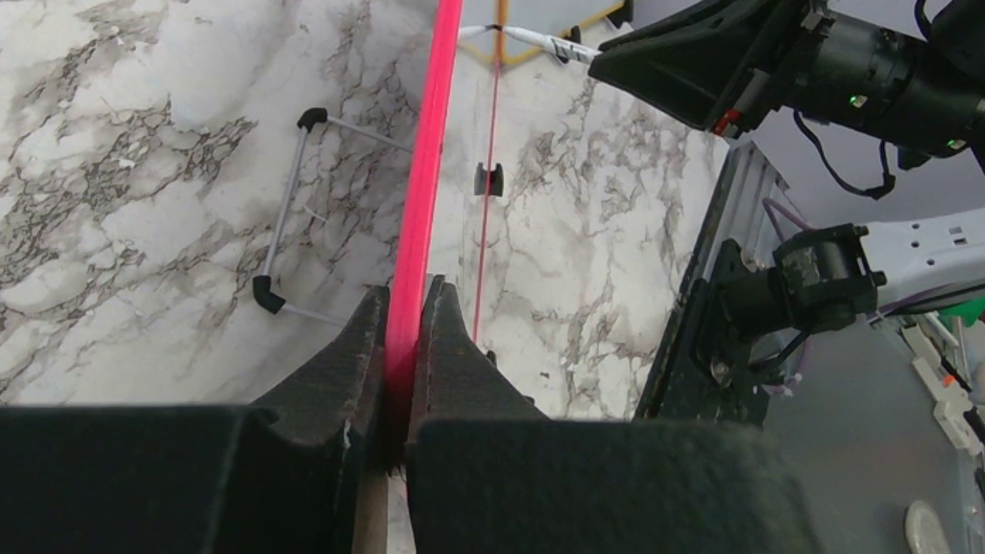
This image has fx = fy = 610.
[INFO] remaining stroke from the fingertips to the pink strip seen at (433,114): 0.7 inches
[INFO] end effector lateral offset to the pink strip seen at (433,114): 0.3 inches right
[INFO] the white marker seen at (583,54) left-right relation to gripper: right
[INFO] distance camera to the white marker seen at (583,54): 15.5 inches
